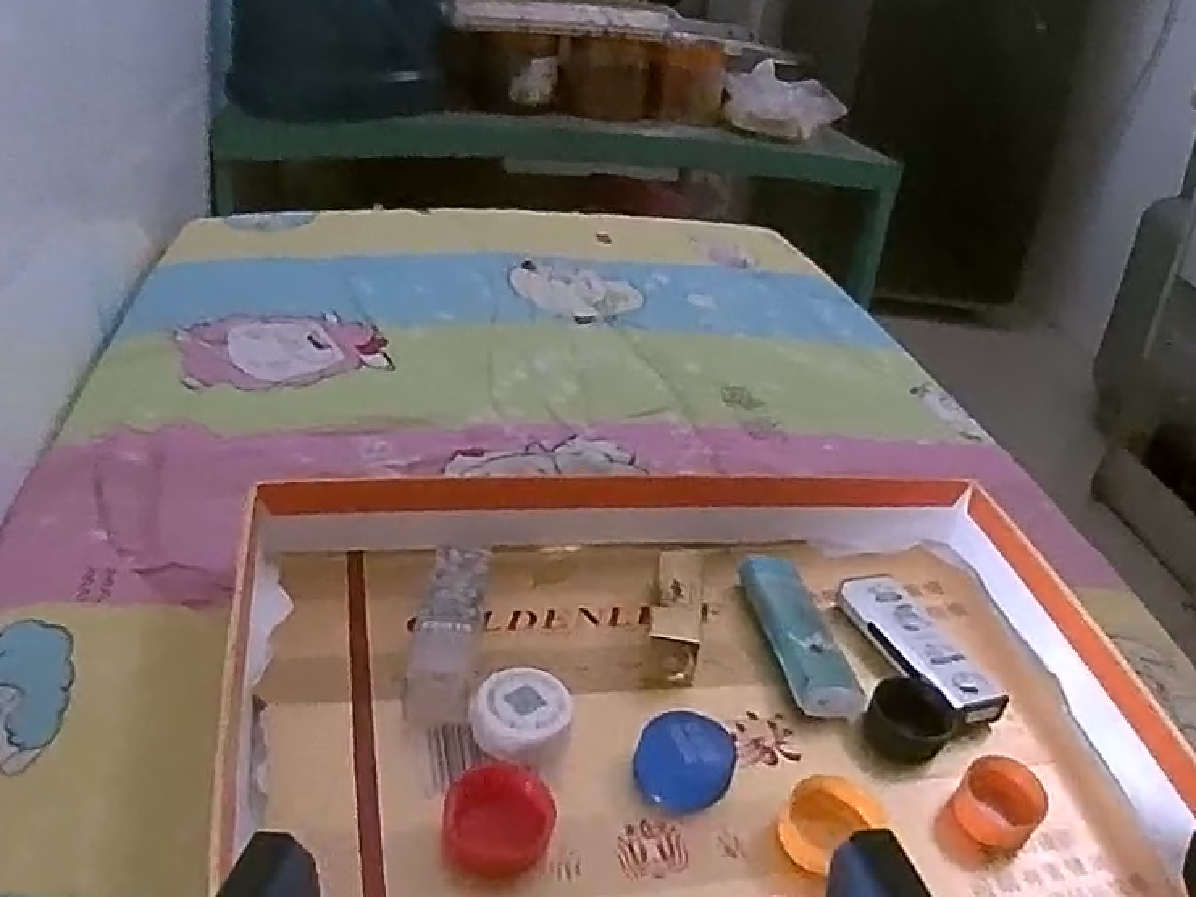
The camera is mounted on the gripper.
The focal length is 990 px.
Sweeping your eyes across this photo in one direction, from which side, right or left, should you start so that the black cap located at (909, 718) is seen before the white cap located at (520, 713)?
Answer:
Right
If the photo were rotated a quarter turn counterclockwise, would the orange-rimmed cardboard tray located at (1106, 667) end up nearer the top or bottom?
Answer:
Top
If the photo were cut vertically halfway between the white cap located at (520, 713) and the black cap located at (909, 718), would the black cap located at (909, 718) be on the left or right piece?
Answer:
Right
